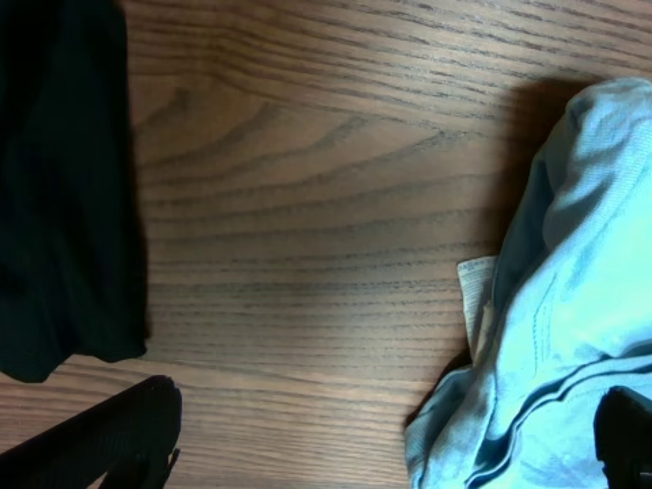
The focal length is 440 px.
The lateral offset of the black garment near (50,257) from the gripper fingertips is 4.6 inches to the left.
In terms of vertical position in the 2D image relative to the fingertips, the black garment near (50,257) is further up.
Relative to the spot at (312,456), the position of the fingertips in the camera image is higher.
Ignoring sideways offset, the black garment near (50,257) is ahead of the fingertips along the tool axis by 2.4 inches.
